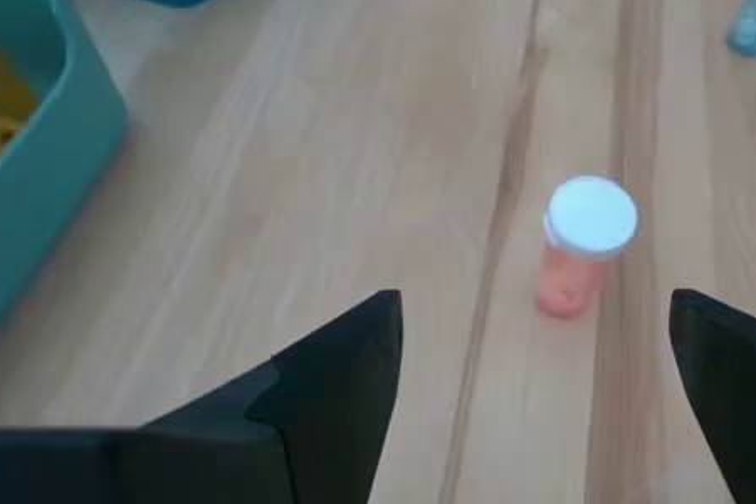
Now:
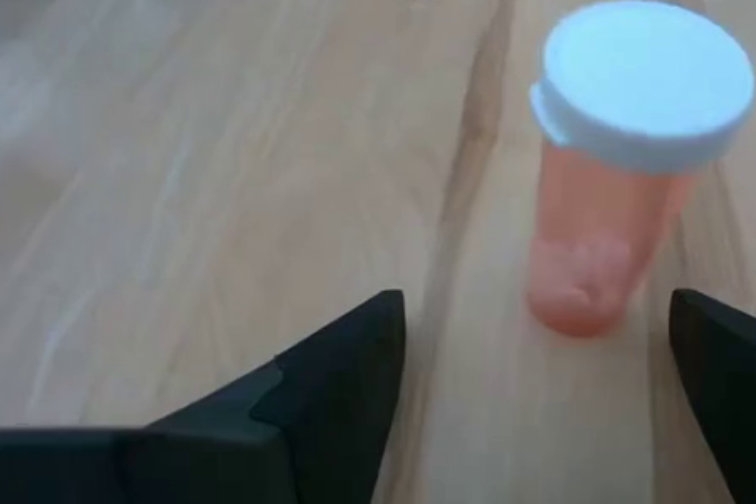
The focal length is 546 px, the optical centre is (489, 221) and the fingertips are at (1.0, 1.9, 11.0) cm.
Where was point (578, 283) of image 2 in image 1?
[562, 291]
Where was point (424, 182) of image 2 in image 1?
[475, 224]
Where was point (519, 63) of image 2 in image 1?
[537, 137]
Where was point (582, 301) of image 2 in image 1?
[564, 301]
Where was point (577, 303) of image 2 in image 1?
[561, 301]
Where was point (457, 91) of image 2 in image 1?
[496, 160]
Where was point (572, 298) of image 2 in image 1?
[558, 299]
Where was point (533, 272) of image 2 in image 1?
[538, 284]
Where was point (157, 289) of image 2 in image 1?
[331, 283]
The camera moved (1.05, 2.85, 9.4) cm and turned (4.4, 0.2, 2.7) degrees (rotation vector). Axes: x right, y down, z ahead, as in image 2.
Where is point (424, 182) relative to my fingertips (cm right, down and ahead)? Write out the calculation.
In image 1: (475, 224)
Lens distortion: small
With the camera's turn undone = (475, 224) rotated by (-4.4, -0.2, -2.7) degrees = (474, 267)
Disparity in y = 267 − 182 = 85 px
Pixels from centre = 267 − 221 = 46 px
Depth = (focal length × move down − pixels from centre × move ahead) / disparity = (546 × 2.85 − 46 × 9.4) / 85 = (1556.1 − 432.4) / 85 = 1123.7 / 85 = 13.2 cm
Right of the camera = (x − centre x) × depth / focal length = (424 − 489) × 13.2 / 546 = -1.6 cm
Down from the camera = (y − centre y) × depth / focal length = (182 − 221) × 13.2 / 546 = -0.9 cm
Offset = (right, down, depth) − fingertips = (-1.6, -0.9, 13.2) − (1.0, 1.9, 11.0) = (-2.6, -2.8, 2.2) cm
Between the fingers? no
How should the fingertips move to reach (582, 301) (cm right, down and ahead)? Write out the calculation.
In image 1: (564, 301)
Lens distortion: small
With the camera's turn undone = (564, 301) rotated by (-4.4, -0.2, -2.7) degrees = (568, 341)
Disparity in y = 341 − 301 = 40 px
Pixels from centre = 341 − 221 = 120 px
Depth = (focal length × move down − pixels from centre × move ahead) / disparity = (546 × 2.85 − 120 × 9.4) / 40 = (1556.1 − 1128) / 40 = 428.1 / 40 = 10.7 cm
Right of the camera = (x − centre x) × depth / focal length = (582 − 489) × 10.7 / 546 = 1.8 cm
Down from the camera = (y − centre y) × depth / focal length = (301 − 221) × 10.7 / 546 = 1.6 cm
Offset = (right, down, depth) − fingertips = (1.8, 1.6, 10.7) − (1.0, 1.9, 11.0) = (0.8, -0.3, -0.3) cm
Between the fingers? yes
